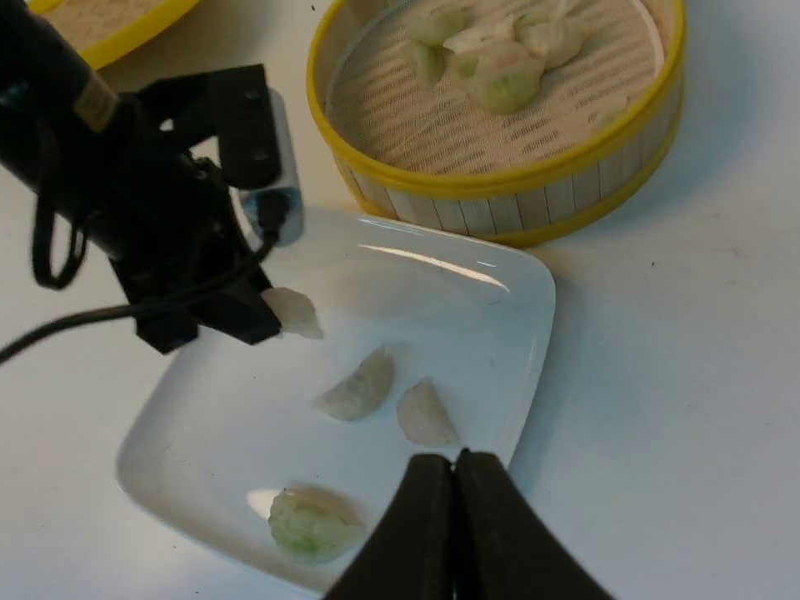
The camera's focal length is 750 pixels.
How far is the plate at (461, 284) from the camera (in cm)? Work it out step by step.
Real size: about 24.1 cm
Edge pixels: (245, 564), (449, 234)
Size in the image = sqrt((449 - 245)^2 + (564 - 234)^2) = 388 px
Depth = focal length * real size / size in the image = 750 * 24.1 / 388 = 46.6 cm
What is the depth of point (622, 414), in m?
0.440
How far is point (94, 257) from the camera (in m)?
0.595
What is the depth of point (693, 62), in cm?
55.8
